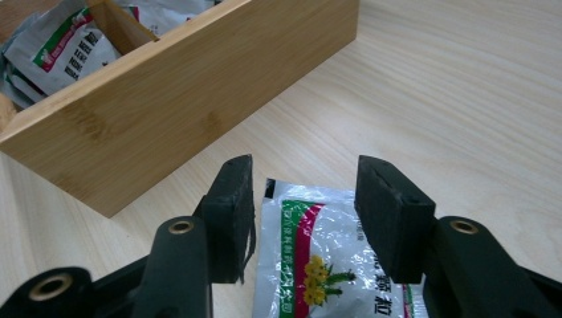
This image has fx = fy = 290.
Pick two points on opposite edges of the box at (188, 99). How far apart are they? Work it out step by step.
True span ≈ 23.2 cm
Endpoints: (31, 168), (356, 26)
Span in the image = √((356 - 31)² + (168 - 26)²) = 355 px
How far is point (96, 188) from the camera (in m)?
0.154
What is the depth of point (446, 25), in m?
0.241
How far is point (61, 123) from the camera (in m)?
0.125
